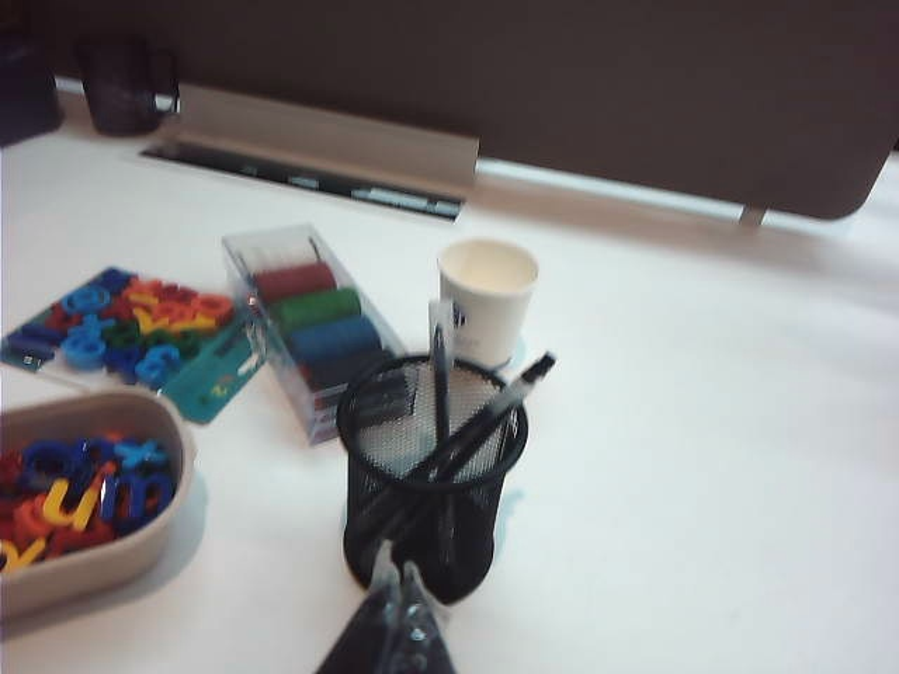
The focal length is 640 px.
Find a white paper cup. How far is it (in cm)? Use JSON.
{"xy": [488, 277], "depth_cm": 47.2}
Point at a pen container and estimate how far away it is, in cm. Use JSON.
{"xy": [436, 513], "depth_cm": 28.1}
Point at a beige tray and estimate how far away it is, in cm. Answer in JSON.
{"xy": [127, 410], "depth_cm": 36.3}
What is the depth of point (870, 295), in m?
0.636
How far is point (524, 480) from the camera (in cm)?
40.2
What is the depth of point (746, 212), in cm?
73.1
